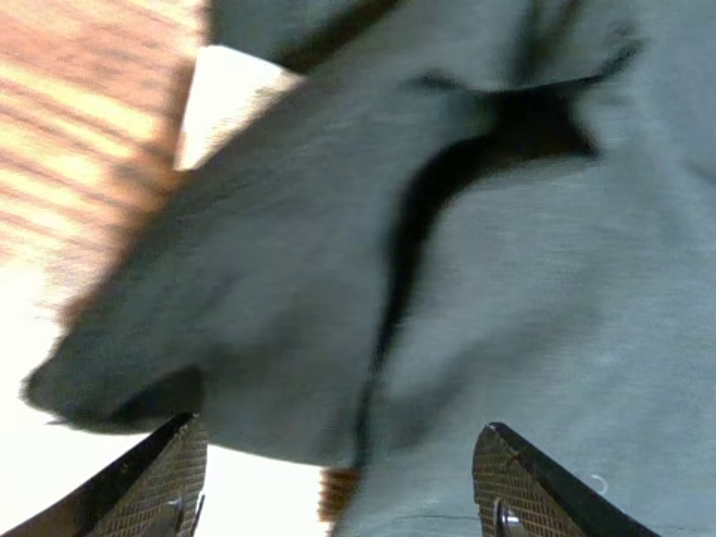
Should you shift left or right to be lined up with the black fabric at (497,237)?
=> right
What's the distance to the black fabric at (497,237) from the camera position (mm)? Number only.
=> 143
